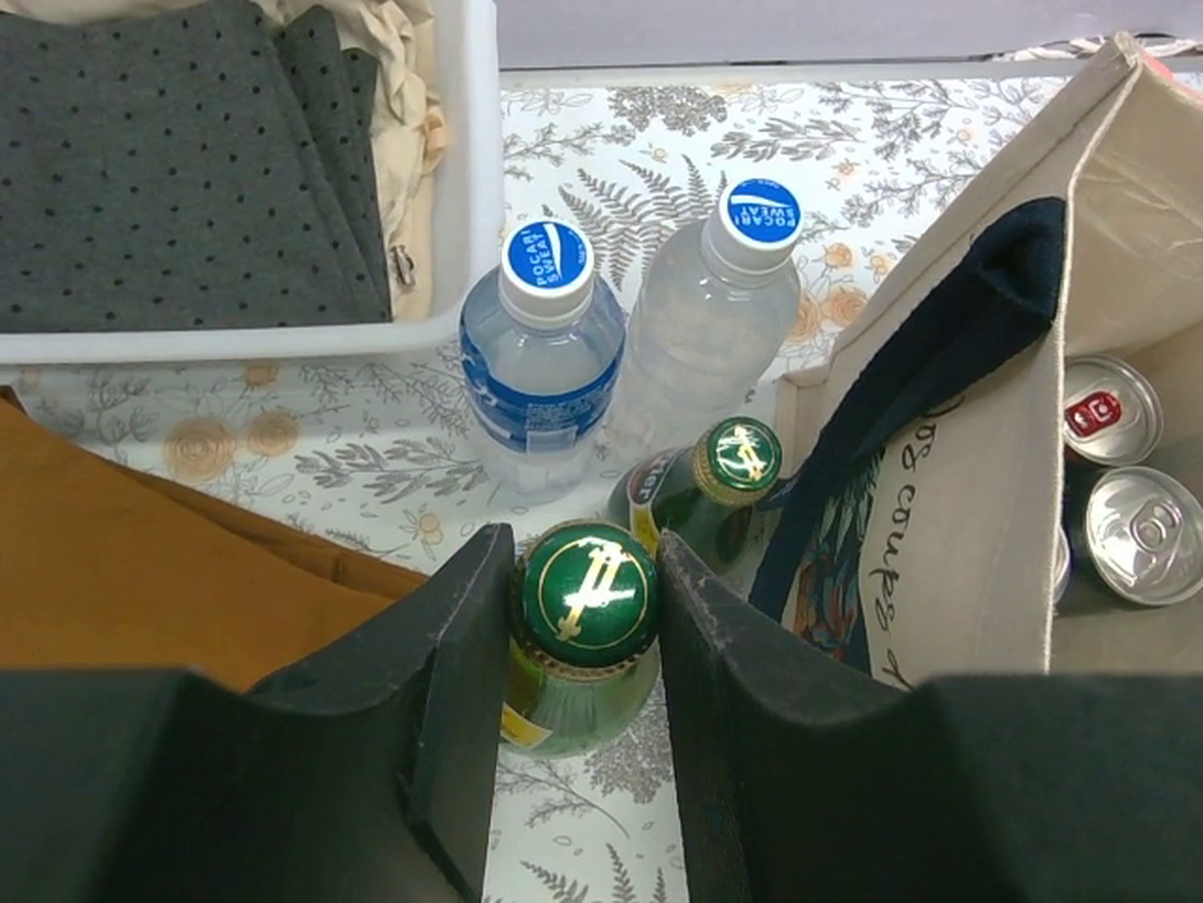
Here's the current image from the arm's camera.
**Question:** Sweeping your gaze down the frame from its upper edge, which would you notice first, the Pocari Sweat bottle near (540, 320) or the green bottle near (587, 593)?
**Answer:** The Pocari Sweat bottle

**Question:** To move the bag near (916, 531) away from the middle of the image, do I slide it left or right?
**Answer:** Right

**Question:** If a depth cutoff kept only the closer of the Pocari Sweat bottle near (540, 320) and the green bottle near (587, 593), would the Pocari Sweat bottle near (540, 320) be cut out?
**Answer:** Yes

